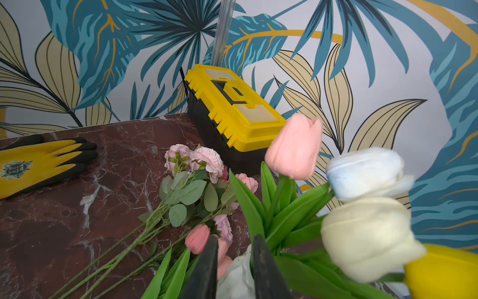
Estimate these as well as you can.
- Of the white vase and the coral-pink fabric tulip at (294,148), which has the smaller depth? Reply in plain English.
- Depth-wise, of the white vase and the coral-pink fabric tulip at (294,148), the nearer is the coral-pink fabric tulip.
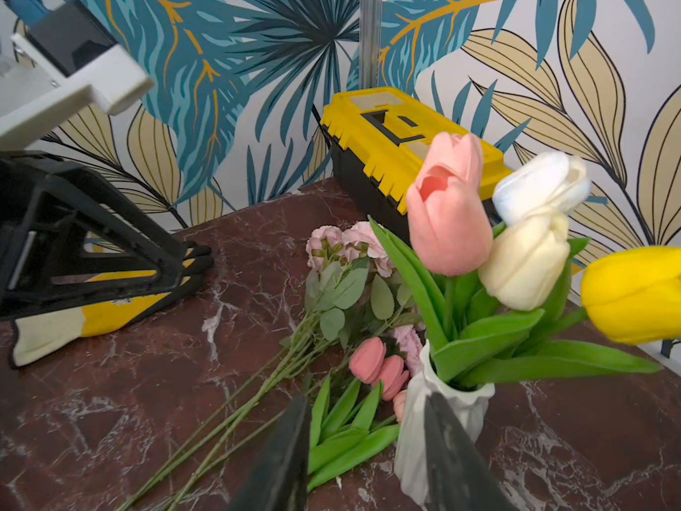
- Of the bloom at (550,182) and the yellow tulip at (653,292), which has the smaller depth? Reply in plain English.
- Depth-wise, of the bloom at (550,182) and the yellow tulip at (653,292), the nearer is the yellow tulip.
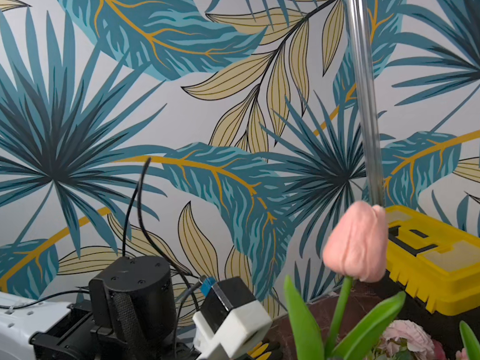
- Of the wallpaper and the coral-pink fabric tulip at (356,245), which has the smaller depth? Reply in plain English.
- Depth-wise, of the wallpaper and the coral-pink fabric tulip at (356,245), the nearer is the coral-pink fabric tulip.
